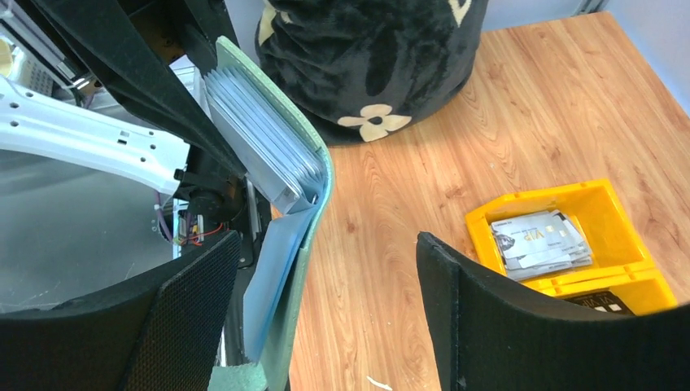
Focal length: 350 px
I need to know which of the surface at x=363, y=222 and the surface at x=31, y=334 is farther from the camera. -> the surface at x=363, y=222
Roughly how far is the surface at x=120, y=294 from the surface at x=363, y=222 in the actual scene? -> 452 mm
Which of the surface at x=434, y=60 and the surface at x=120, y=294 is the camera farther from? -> the surface at x=434, y=60
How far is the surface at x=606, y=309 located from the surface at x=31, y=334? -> 552 mm
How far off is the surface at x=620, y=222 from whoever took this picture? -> 433 mm
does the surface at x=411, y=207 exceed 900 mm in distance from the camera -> no
